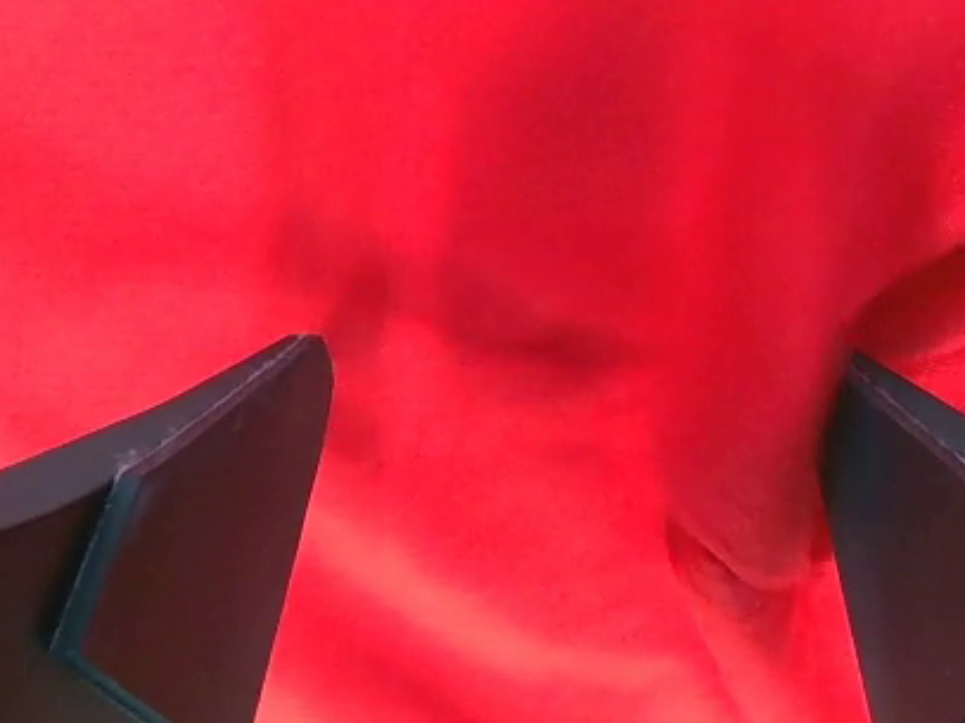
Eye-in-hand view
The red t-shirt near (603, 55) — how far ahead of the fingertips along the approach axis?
2.4 cm
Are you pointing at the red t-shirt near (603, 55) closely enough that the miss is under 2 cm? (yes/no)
no
